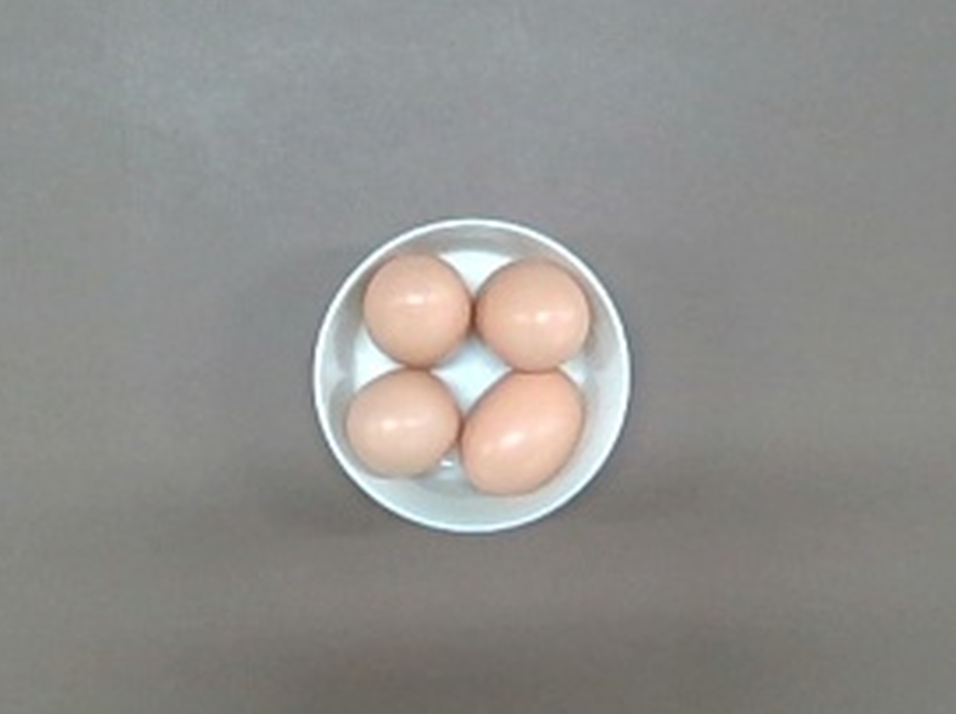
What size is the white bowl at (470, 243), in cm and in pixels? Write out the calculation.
Real size: about 12.1 cm
Opposite edges: (316, 376), (628, 376)
Size in the image = 628 - 316 = 312 px
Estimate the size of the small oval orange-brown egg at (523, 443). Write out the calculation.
Real size: about 4.6 cm
Opposite edges: (523, 372), (523, 491)
Size in the image = 491 - 372 = 119 px
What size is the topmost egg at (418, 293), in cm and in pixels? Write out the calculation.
Real size: about 4.2 cm
Opposite edges: (418, 253), (418, 365)
Size in the image = 365 - 253 = 112 px
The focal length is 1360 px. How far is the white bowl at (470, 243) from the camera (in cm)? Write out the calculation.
Distance from the camera = focal length * real size / size in the image = 1360 * 12.1 / 312 = 52.7 cm
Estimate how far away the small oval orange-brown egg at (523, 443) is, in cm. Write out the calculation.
Distance from the camera = focal length * real size / size in the image = 1360 * 4.6 / 119 = 52.6 cm
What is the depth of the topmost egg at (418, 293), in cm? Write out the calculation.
Distance from the camera = focal length * real size / size in the image = 1360 * 4.2 / 112 = 51.0 cm
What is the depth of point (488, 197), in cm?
55.5
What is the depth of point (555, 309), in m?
0.506
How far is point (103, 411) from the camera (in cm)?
56.4
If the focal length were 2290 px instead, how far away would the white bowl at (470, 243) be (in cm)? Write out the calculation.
Distance from the camera = focal length * real size / size in the image = 2290 * 12.1 / 312 = 88.8 cm
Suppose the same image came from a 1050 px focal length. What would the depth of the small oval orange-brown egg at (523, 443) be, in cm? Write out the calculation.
Distance from the camera = focal length * real size / size in the image = 1050 * 4.6 / 119 = 40.6 cm
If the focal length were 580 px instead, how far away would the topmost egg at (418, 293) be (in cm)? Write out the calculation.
Distance from the camera = focal length * real size / size in the image = 580 * 4.2 / 112 = 21.8 cm
